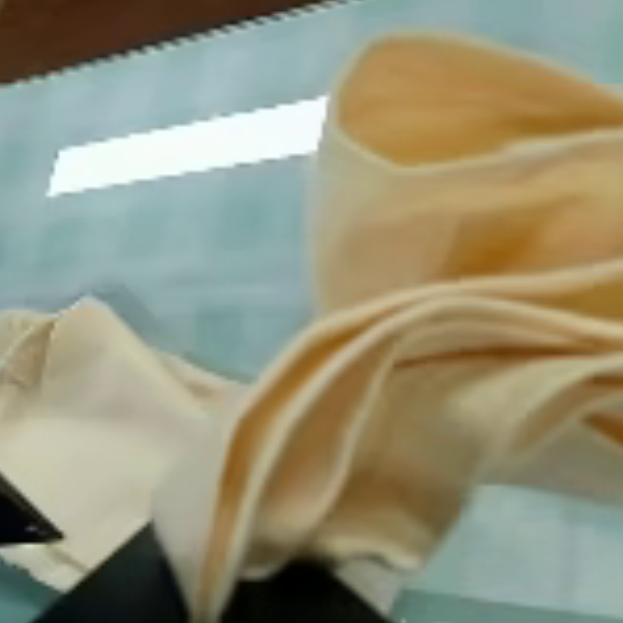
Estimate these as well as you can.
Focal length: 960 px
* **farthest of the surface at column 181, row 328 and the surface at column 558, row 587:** The surface at column 181, row 328
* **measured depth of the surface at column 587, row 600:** 42.2 cm
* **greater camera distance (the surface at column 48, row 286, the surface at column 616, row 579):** The surface at column 48, row 286
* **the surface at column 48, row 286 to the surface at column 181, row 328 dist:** 13.2 cm
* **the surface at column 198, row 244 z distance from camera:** 61.0 cm
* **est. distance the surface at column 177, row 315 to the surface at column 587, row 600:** 29.2 cm
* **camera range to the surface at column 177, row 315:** 59.7 cm
